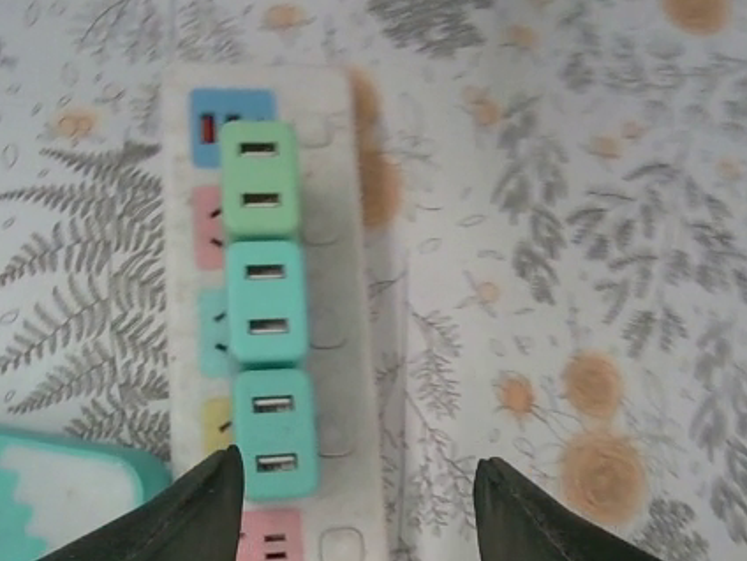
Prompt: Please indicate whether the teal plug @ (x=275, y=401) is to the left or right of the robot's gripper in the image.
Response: Left.

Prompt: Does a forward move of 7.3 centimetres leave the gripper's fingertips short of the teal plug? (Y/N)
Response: N.

